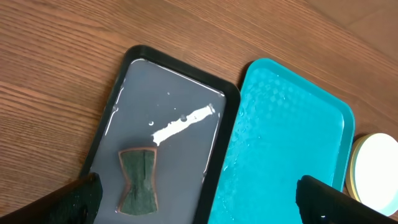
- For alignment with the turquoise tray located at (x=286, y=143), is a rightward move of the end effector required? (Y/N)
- Y
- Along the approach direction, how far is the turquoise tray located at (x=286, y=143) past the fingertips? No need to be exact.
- 260 millimeters
